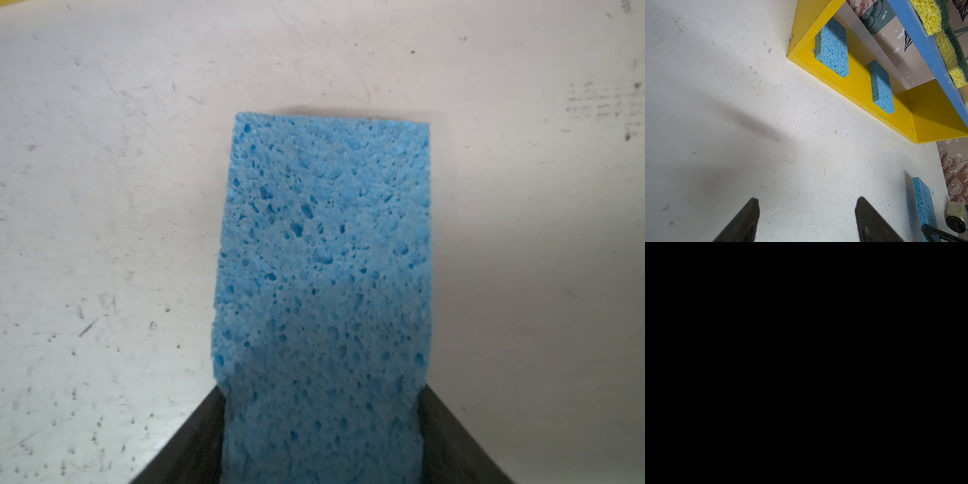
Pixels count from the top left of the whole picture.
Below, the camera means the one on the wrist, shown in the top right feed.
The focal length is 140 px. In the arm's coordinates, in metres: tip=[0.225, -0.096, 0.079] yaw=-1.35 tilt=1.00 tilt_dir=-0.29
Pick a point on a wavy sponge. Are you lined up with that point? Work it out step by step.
Wavy sponge: pixel (926, 15)
Where the gripper would land, going straight down: (762, 195)
Gap right in the image ≈ 0.125 m
Gap up in the image ≈ 0.189 m
Image right, in the arm's axes = (cos(yaw), sin(yaw)) = (cos(-1.35), sin(-1.35)) = (0.219, -0.976)
Image up, in the arm's axes = (-sin(yaw), cos(yaw)) = (0.976, 0.219)
Move = gap right × image right + gap up × image up = 0.125 × (0.219, -0.976) + 0.189 × (0.976, 0.219) = (0.212, -0.081) m
New position = tip + move = (0.225, -0.096) + (0.212, -0.081) = (0.437, -0.177) m
Distance to move = √(0.212² + (-0.081)²) = 0.227 m
Lined up (within 0.02 m)? 0.227 ≥ 0.02, so no
